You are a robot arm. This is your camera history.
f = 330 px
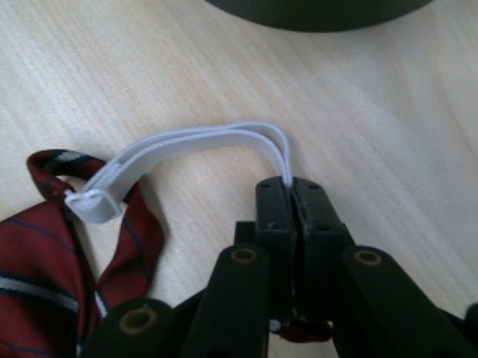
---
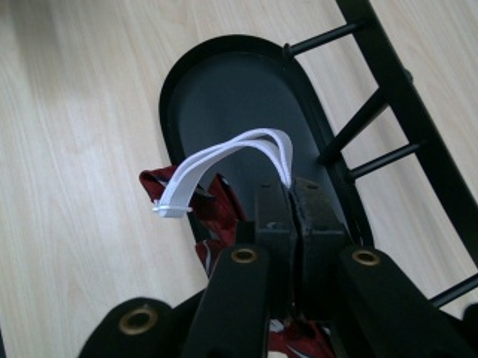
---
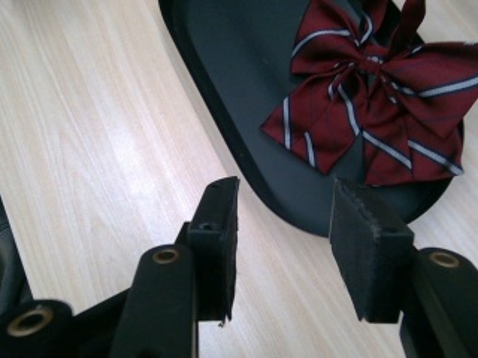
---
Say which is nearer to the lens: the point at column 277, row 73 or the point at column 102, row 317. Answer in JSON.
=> {"value": "point at column 102, row 317"}
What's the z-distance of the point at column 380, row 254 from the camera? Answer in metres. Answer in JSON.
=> {"value_m": 0.068}
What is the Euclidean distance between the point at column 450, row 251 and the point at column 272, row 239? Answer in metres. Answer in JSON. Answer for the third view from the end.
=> {"value_m": 0.074}
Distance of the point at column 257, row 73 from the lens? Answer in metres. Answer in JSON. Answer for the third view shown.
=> {"value_m": 0.268}
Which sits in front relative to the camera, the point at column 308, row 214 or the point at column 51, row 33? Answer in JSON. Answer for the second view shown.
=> {"value": "point at column 308, row 214"}
